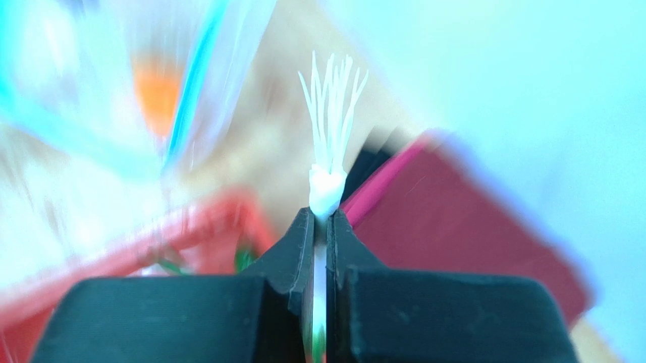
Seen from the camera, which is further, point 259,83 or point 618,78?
point 259,83

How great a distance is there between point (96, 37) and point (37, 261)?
27.0cm

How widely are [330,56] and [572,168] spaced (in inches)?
11.90

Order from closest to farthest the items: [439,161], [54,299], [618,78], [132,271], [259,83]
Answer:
[618,78] → [54,299] → [132,271] → [439,161] → [259,83]

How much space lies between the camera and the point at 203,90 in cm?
40.1

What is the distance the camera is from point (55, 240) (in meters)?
0.34

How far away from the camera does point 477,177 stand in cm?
39.9

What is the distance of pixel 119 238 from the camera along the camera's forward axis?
13.83 inches

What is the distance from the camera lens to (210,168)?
0.38 meters

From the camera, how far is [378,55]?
0.45 m

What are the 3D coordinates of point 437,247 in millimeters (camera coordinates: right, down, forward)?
(129, 73, 351)

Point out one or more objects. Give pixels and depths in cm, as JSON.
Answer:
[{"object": "green onion", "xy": [327, 185], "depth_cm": 12.7}]

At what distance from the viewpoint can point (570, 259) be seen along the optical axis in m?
0.37

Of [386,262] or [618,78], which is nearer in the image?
[618,78]

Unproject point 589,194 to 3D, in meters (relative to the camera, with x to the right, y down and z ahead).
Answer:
(0.258, 0.014, 0.307)

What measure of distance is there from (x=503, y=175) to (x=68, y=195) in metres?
0.50

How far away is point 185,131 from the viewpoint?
387mm

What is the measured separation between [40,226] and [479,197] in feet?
1.60
